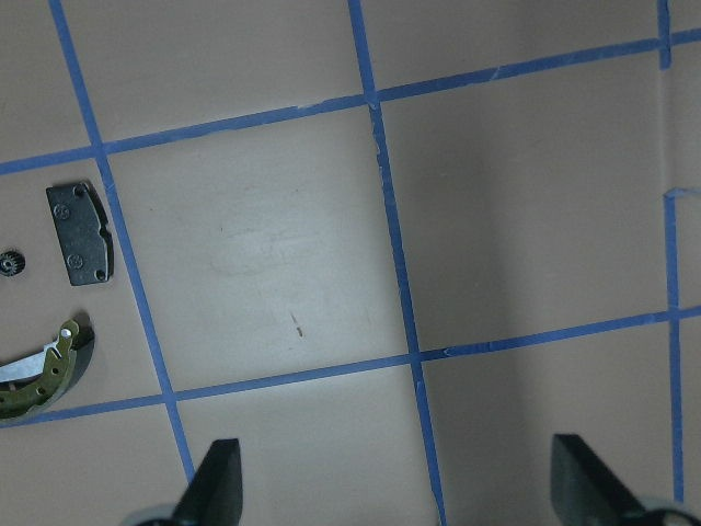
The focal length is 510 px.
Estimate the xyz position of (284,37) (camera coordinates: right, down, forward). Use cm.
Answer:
(-5.8, -18.4, 41.5)

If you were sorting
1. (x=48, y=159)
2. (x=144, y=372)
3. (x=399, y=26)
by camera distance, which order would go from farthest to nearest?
(x=144, y=372) → (x=48, y=159) → (x=399, y=26)

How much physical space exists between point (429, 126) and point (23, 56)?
345 millimetres

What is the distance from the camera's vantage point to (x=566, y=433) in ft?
1.629

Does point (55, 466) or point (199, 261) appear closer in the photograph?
point (199, 261)

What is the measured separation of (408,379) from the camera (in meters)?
0.485

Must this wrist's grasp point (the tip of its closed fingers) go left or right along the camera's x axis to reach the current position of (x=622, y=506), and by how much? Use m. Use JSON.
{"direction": "right", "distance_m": 0.046}

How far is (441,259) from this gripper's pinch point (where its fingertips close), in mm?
310

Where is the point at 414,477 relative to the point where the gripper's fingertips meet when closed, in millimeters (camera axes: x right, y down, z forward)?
(48, 158, 349)

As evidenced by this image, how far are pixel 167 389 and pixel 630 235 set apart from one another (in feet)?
1.488

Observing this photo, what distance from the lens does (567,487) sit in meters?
0.134

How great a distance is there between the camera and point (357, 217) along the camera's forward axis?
449 mm

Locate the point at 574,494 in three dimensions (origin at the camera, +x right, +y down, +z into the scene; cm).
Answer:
(5.6, 6.0, 13.0)

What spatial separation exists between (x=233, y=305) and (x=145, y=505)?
0.241m

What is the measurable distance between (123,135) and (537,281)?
1.269ft

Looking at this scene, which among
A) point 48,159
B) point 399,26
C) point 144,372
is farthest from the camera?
point 144,372

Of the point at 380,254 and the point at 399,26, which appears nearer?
the point at 399,26

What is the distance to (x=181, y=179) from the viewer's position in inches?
17.44

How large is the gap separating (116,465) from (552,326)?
1.477ft

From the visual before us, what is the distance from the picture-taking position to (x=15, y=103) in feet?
1.409

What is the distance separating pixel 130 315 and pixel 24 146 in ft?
0.565

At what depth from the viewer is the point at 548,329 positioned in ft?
1.547

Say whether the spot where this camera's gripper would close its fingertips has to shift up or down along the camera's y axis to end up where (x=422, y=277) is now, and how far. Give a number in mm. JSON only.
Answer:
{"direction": "up", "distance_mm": 44}

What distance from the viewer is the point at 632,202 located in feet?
1.455

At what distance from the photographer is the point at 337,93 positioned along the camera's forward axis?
1.395ft

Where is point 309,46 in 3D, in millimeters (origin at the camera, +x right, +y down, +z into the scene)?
(-38, -177, 417)
